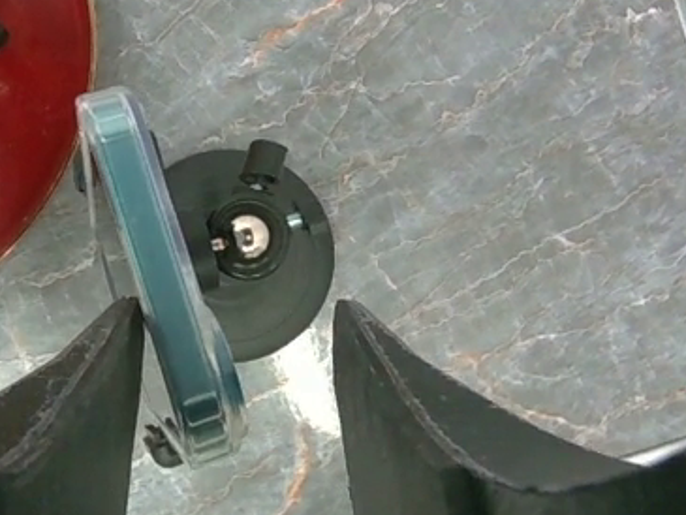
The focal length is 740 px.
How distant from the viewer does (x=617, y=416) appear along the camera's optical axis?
429 mm

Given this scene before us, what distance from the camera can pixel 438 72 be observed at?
418 mm

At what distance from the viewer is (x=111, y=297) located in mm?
383

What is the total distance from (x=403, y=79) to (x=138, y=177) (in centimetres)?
30.5

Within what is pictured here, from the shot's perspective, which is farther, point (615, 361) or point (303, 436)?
point (615, 361)

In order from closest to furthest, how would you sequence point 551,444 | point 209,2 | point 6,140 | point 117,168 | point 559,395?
point 551,444 < point 117,168 < point 6,140 < point 209,2 < point 559,395

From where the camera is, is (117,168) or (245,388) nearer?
(117,168)

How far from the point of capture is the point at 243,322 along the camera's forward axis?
0.383 metres

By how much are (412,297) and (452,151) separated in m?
0.085

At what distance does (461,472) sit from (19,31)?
15.13 inches

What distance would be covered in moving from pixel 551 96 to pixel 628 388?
0.548 ft

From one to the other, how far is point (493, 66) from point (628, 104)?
0.081 m

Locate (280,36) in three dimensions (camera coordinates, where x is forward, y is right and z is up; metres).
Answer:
(0.403, -0.035, 0.123)

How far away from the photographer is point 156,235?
130 mm

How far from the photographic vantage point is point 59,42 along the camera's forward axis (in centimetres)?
37.7

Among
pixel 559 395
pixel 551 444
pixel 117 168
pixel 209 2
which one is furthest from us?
pixel 559 395

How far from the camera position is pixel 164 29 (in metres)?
0.392

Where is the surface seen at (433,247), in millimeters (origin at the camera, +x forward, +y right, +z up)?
(414, 48, 6)

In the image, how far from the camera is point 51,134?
1.226 ft

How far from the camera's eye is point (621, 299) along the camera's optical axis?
431mm

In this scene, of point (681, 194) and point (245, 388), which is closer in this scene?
point (245, 388)

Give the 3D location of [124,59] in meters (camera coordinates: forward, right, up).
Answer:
(0.387, -0.120, 0.109)

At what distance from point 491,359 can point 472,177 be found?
3.96 inches
